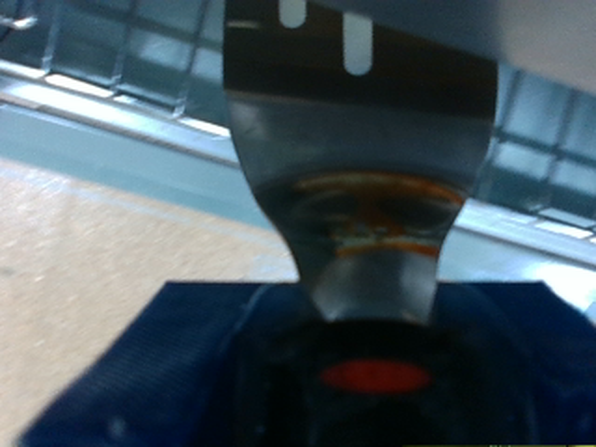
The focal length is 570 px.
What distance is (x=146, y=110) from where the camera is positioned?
0.202 m

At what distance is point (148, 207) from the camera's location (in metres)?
0.290

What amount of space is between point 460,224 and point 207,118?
106 mm

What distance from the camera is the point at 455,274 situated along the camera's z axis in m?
0.243

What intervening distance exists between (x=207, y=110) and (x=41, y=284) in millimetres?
147

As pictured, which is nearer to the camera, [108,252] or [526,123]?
[526,123]

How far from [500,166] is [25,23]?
180mm

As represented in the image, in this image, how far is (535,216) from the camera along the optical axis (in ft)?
0.716

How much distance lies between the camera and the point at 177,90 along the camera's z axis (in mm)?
204

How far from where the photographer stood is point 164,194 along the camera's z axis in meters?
0.225

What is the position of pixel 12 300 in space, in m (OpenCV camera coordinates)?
(-0.148, 0.039, 0.288)

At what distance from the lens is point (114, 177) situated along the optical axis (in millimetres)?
222

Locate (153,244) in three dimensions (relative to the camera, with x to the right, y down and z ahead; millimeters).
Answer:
(-79, 12, 292)

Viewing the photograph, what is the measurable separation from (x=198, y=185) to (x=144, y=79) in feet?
0.144

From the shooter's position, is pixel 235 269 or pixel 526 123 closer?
pixel 526 123

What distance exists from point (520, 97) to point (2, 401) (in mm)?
285

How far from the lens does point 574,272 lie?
23.9 cm

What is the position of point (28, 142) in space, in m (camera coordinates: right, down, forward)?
(-0.105, -0.030, 0.215)

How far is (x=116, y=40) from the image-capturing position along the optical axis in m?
0.201

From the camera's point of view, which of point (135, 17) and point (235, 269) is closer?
point (135, 17)
